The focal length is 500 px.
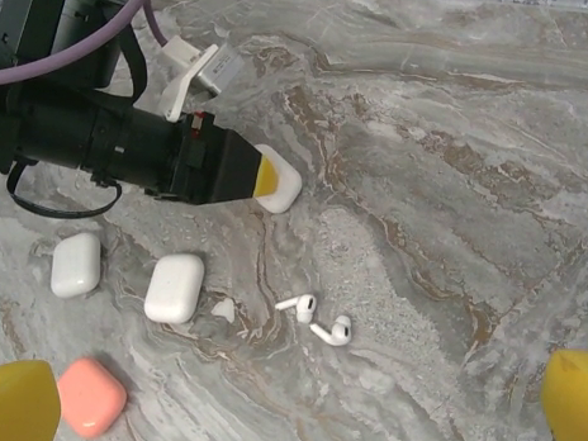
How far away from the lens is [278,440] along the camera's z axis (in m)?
0.355

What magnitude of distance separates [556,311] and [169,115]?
11.87 inches

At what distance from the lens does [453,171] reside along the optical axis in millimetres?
426

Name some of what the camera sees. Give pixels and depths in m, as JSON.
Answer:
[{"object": "table", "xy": [496, 204], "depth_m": 0.403}]

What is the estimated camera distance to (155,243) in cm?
46.2

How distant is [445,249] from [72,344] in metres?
0.323

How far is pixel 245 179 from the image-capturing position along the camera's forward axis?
35.7 centimetres

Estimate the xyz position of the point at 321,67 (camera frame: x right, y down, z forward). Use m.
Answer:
(0.029, -0.165, 0.526)

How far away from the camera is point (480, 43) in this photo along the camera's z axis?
492mm

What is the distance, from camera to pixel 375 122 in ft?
1.550

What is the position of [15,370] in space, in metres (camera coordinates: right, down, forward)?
(-0.048, 0.026, 0.086)

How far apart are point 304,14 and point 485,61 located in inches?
8.71

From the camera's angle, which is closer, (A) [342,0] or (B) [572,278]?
(B) [572,278]

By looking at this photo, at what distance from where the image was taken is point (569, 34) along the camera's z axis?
1.544 ft

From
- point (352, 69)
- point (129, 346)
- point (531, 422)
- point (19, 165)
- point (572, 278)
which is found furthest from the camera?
point (352, 69)

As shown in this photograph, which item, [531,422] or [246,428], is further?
[246,428]

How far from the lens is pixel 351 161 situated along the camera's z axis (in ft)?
1.496

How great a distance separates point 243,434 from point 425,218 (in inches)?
8.54
